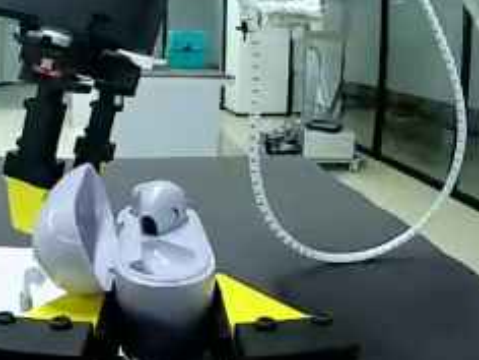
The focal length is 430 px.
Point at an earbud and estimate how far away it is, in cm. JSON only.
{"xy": [159, 204], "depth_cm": 11.6}
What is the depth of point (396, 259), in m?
0.38
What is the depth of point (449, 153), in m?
2.57
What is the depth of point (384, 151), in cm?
331.5
